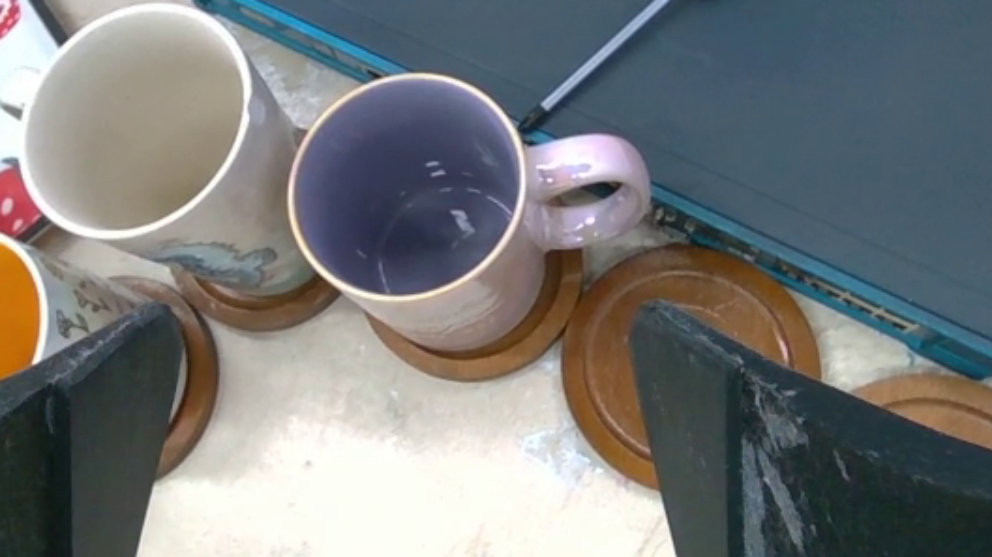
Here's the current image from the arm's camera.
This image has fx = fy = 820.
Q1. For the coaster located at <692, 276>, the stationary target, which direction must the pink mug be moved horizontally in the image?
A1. right

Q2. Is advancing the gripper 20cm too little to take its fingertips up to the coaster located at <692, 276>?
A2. no

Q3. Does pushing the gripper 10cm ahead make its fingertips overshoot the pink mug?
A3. no

